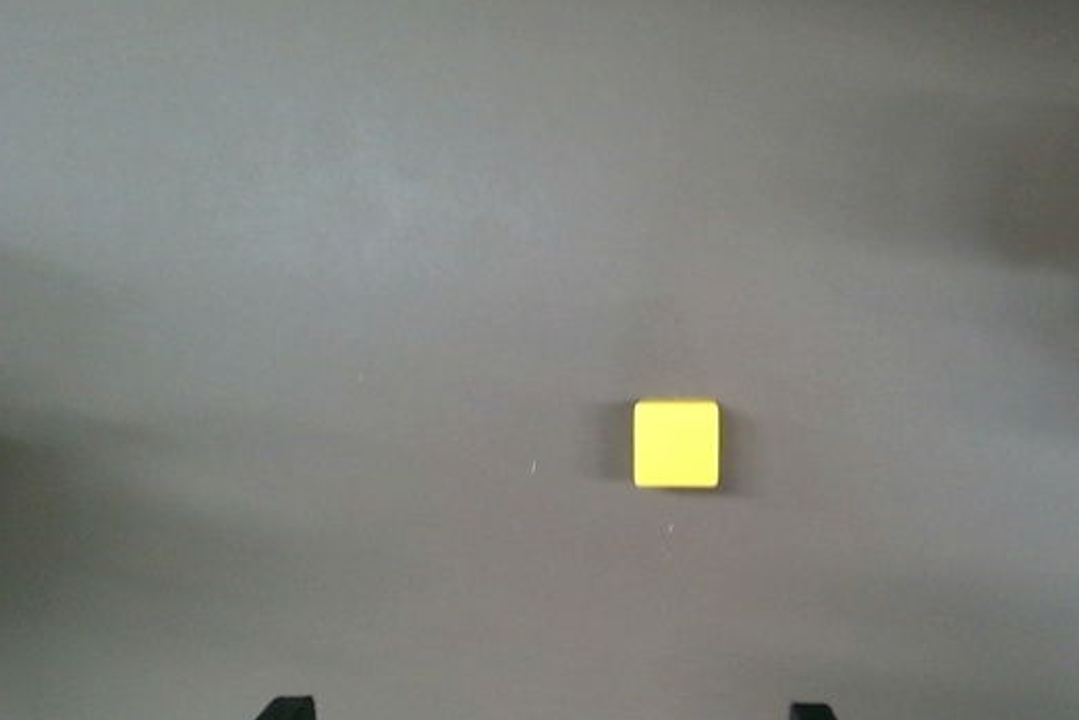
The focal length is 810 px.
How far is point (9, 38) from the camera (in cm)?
53.8
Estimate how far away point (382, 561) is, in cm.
54.7
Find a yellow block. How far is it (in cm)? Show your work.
Position in the image: (675, 428)
Endpoints: (676, 399), (676, 486)
Apparent size = 486 - 399 = 87 px
Real size ≈ 5.2 cm
Distance = focal length * real size / apparent size = 810 * 5.2 / 87 = 48.4 cm
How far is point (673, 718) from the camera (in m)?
0.538
